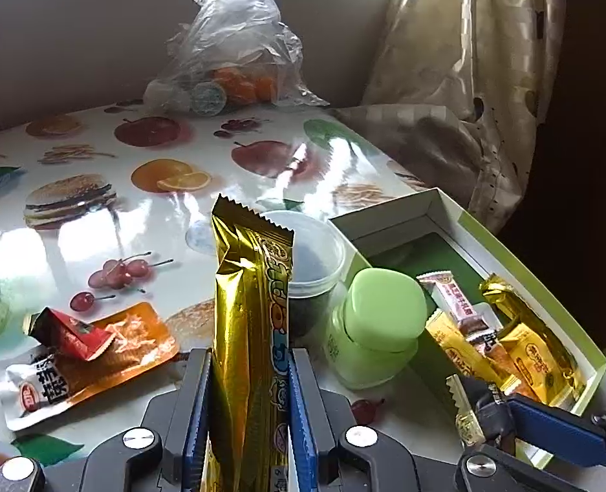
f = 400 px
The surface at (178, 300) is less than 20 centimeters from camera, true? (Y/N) N
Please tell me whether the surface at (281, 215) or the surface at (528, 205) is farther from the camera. the surface at (528, 205)
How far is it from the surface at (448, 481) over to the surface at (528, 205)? 104.6 centimeters
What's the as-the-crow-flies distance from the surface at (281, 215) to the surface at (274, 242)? 13.3 centimeters
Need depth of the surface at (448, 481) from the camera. 7.0 centimeters
